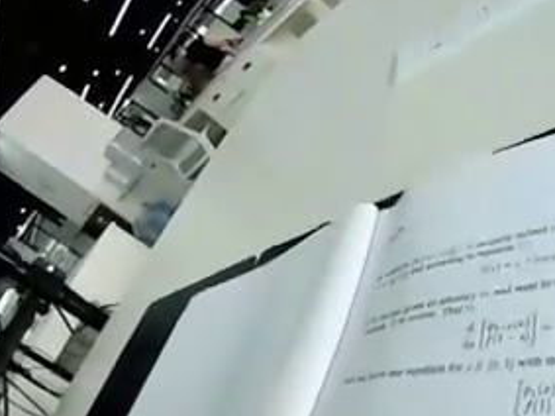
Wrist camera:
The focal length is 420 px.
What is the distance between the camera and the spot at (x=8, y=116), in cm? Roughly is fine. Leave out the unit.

392

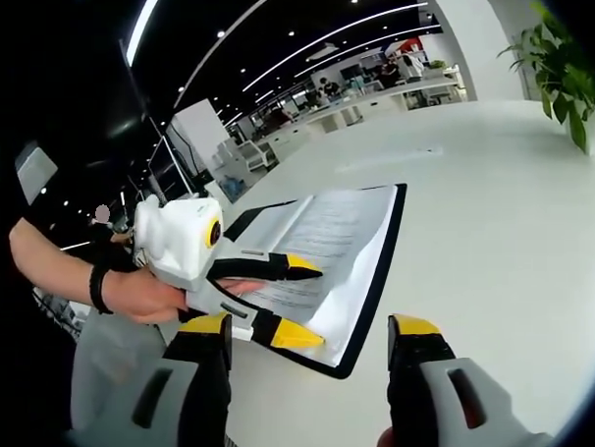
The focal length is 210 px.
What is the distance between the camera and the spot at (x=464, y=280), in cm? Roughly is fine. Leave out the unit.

15

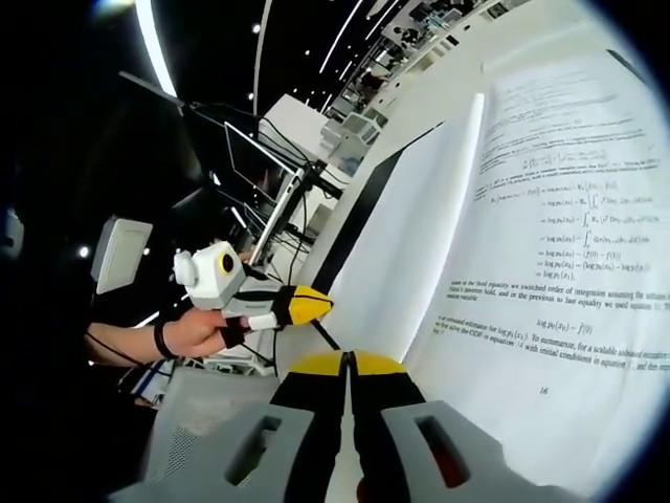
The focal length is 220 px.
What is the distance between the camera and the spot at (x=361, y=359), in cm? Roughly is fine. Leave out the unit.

10

